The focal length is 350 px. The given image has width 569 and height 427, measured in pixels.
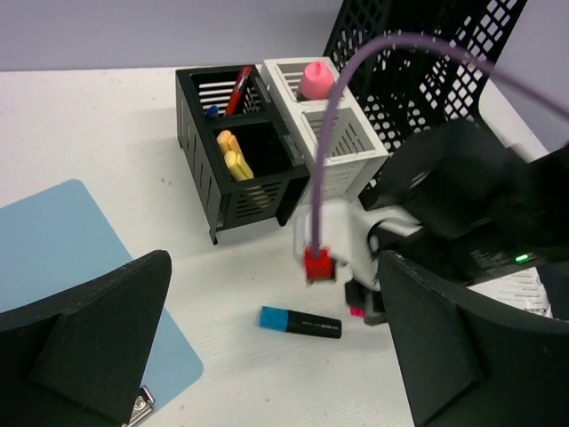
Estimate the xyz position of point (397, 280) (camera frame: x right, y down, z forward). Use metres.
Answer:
(0.039, 0.022, 0.123)

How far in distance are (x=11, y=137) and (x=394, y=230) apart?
514mm

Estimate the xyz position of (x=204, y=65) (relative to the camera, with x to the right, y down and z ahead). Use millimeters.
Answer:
(-150, -276, 626)

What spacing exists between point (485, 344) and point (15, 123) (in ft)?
1.998

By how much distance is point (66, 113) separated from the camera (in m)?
0.509

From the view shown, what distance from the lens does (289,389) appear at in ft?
1.314

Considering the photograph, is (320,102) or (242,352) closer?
(242,352)

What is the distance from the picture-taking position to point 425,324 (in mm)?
99

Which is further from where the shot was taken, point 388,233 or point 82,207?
point 82,207

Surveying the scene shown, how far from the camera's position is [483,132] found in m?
0.186

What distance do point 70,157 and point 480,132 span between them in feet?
1.639

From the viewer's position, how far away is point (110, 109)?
0.531 m

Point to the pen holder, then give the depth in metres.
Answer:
[258, 196], 0.410 metres

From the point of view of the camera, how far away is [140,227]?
1.487 feet

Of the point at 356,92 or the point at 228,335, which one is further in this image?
the point at 356,92

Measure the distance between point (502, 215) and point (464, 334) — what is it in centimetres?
15.8

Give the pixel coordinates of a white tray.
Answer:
(342, 151)

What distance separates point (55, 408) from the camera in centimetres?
7.8

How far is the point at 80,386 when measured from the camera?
86 mm
